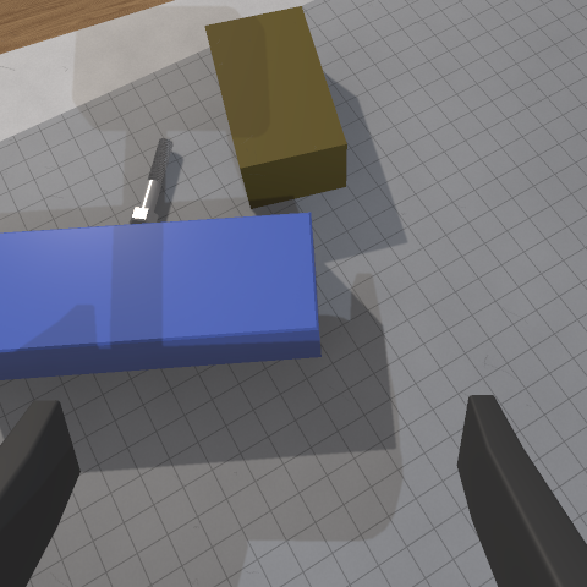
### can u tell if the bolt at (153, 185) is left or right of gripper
left

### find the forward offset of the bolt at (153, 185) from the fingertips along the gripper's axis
12.9 cm

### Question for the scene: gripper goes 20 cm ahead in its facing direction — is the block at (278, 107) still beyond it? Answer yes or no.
no

